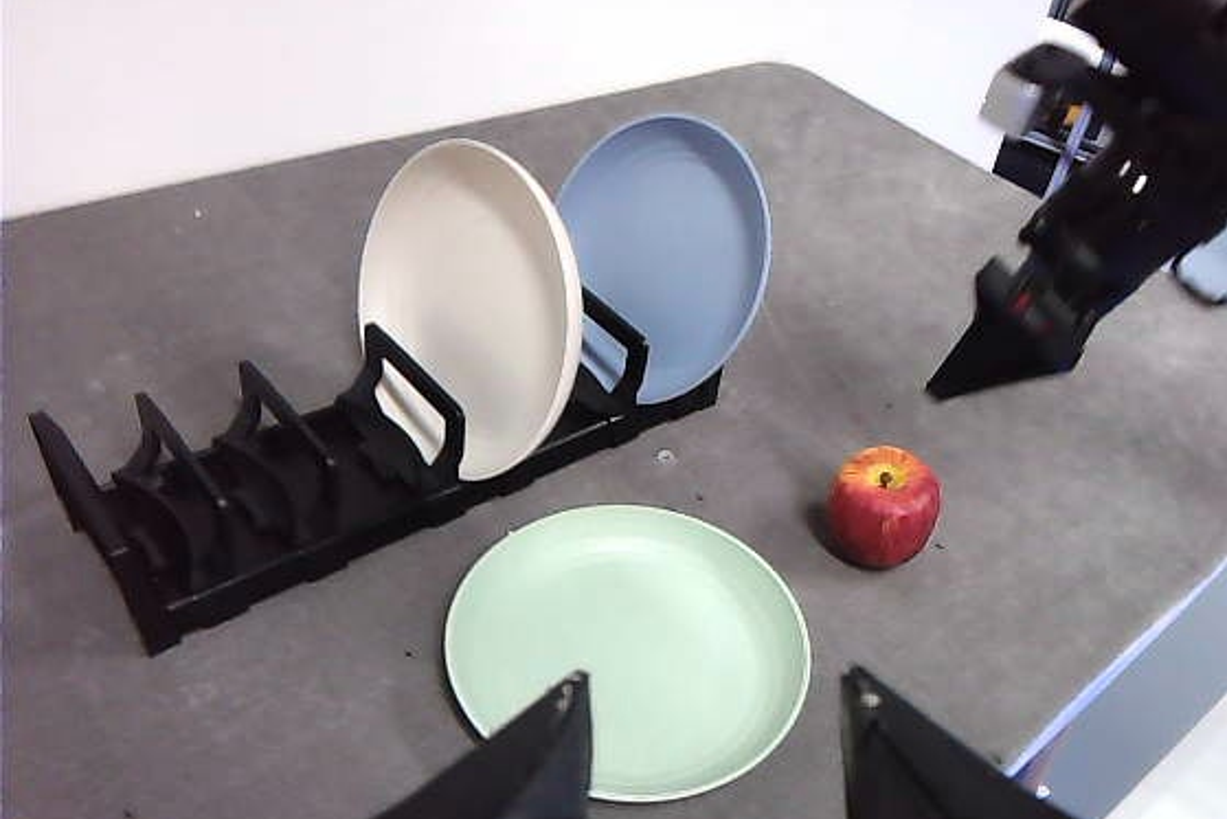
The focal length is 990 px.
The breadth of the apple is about 66 millimeters.
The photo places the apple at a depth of 612 millimeters.
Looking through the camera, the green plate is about 591 millimeters away.
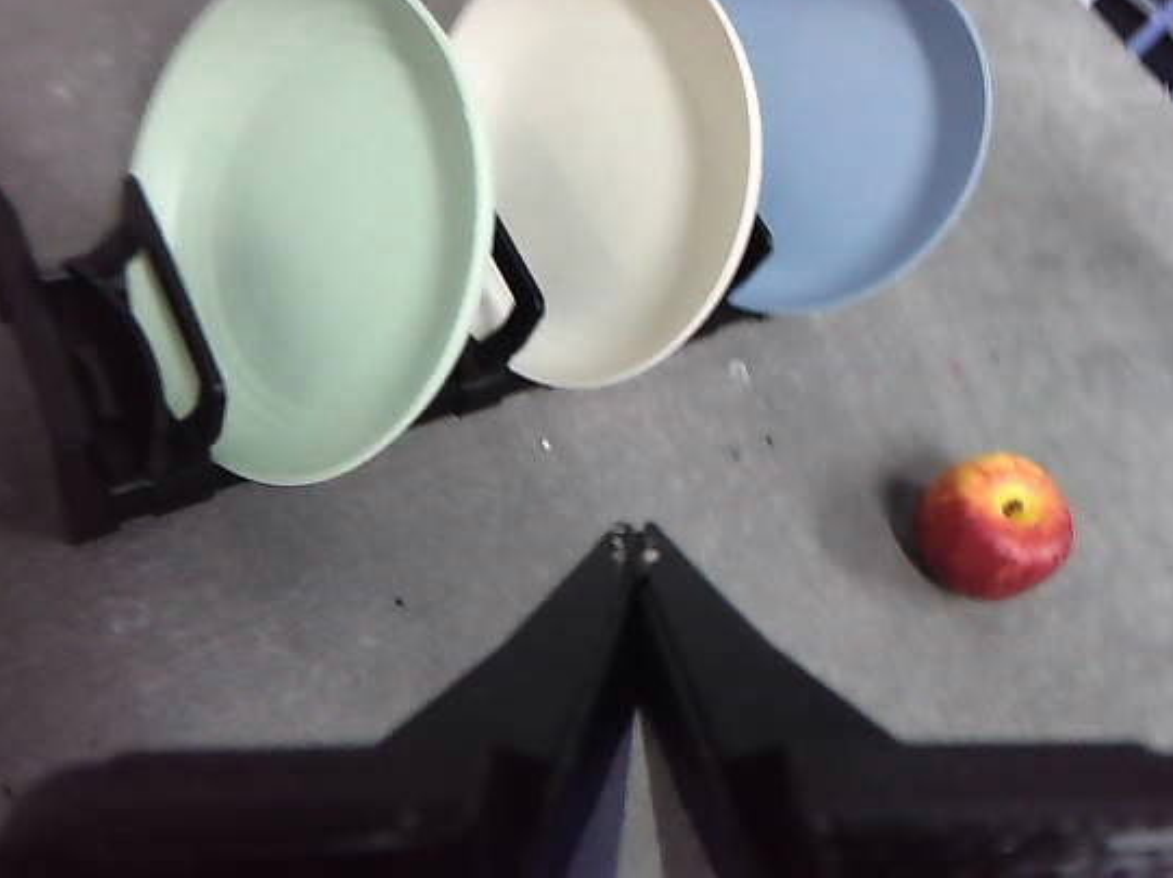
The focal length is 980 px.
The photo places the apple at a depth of 485 millimeters.
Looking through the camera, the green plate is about 408 millimeters away.
